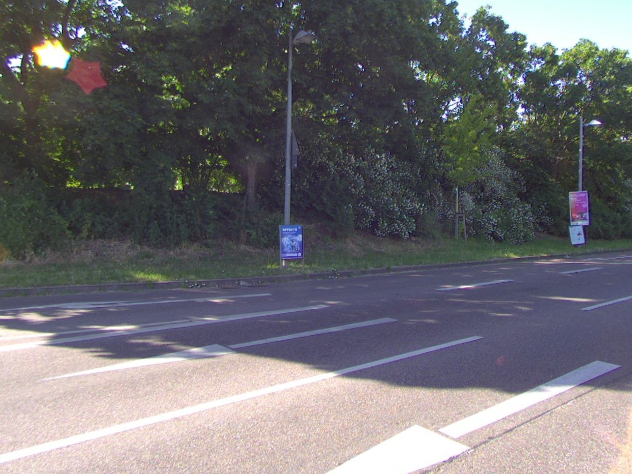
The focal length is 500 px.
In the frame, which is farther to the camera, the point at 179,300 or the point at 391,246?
the point at 391,246

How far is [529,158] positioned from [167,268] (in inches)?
985

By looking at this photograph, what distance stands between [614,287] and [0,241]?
14050 mm

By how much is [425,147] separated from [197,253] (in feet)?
48.2

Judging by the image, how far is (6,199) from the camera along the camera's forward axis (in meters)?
12.5

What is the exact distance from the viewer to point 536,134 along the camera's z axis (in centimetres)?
3132

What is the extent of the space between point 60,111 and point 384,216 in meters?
12.6

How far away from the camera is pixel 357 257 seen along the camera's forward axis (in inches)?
653

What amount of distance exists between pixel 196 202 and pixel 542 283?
9.84 meters

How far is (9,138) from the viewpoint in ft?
48.4

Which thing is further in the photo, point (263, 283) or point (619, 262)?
point (619, 262)

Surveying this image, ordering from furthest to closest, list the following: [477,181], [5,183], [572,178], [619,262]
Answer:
[572,178]
[477,181]
[619,262]
[5,183]

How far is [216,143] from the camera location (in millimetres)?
15264

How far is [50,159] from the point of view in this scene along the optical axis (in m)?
16.4

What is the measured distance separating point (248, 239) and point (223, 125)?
394 centimetres

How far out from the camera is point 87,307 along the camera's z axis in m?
8.22

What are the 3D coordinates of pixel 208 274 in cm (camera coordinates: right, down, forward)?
(-252, 84, 1172)

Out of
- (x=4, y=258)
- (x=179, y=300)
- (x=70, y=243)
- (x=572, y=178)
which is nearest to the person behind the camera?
(x=179, y=300)

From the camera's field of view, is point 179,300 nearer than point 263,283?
Yes

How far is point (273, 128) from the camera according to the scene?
16.1m

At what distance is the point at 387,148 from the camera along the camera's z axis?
26021mm

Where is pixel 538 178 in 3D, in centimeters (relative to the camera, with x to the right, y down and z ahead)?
(1501, -382, 3454)

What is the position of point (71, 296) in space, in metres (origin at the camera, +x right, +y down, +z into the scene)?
(-4.60, 1.07, 9.38)
